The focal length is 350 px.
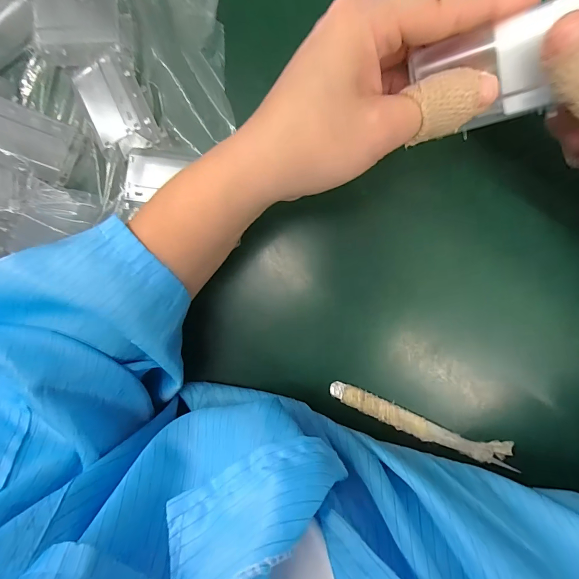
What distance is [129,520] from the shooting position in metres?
0.143

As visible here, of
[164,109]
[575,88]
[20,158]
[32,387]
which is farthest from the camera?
[164,109]

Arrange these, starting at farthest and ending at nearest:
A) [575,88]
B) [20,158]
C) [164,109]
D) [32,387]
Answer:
[164,109] → [20,158] → [32,387] → [575,88]

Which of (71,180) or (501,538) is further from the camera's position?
(71,180)

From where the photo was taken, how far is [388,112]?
0.142m

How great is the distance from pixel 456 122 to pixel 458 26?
0.118 feet

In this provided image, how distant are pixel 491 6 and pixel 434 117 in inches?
1.83

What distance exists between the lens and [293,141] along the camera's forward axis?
143 millimetres

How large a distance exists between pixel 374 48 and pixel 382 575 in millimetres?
200

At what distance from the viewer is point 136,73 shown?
0.780 feet

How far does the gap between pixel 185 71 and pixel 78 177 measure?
0.343ft

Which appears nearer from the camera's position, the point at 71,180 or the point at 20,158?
the point at 20,158

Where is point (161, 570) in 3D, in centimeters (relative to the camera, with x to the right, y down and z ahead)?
(-4.9, 10.8, 13.3)

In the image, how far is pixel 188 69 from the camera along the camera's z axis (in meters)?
0.230

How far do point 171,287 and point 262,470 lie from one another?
0.324ft

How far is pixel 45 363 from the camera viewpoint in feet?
0.564

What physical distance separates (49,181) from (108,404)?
0.502ft

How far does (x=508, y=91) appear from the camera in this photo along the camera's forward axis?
6.02 inches

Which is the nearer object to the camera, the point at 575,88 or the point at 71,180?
the point at 575,88

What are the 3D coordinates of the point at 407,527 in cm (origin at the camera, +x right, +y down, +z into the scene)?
(5.7, 11.4, 16.6)

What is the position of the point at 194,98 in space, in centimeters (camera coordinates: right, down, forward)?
(-6.2, -12.6, 22.9)

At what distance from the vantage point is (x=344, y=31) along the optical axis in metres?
0.131

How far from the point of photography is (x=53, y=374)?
6.79 inches
